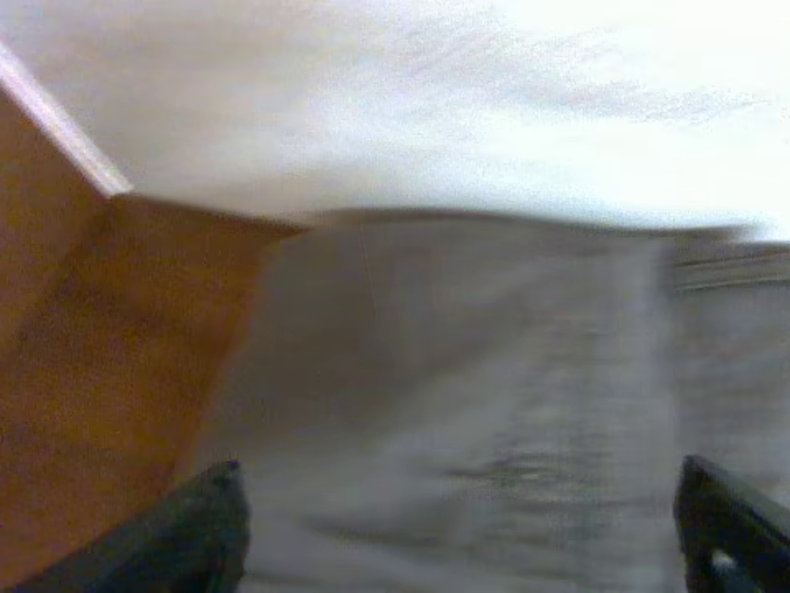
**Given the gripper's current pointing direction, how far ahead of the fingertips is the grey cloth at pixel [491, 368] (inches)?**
Around 5.8 in

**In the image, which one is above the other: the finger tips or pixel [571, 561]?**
The finger tips

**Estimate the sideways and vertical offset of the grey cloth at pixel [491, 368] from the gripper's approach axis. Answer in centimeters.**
Right by 1.2 cm, down by 7.3 cm

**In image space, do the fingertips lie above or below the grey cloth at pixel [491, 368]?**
Below

